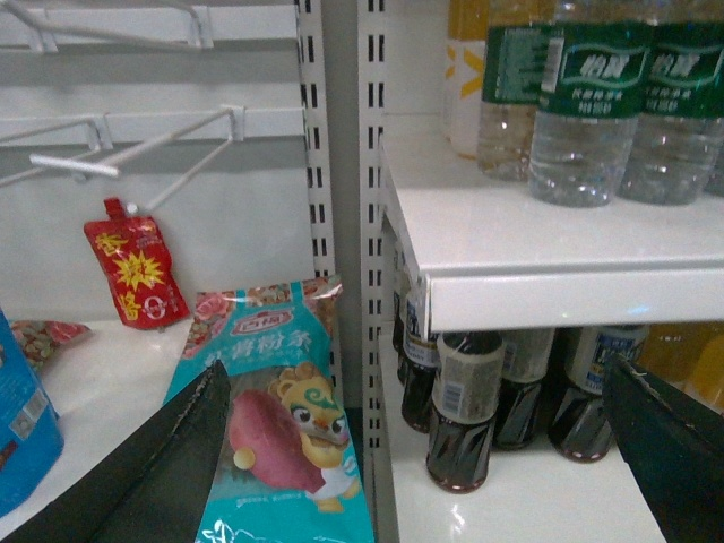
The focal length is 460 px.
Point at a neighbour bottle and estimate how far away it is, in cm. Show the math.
Location: (596, 65)
Opposite edges: (541, 92), (640, 110)
Apparent span = √((640 − 541)² + (110 − 92)²) = 101 px
Actual span ≈ 6.4 cm
Depth = focal length × actual span ÷ apparent span = 460 × 6.4 ÷ 101 = 29.1 cm
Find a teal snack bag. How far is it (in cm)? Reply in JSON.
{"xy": [31, 440], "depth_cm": 39.4}
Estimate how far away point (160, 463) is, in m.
0.07
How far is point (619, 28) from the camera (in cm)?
26.9
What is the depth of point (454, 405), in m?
0.40
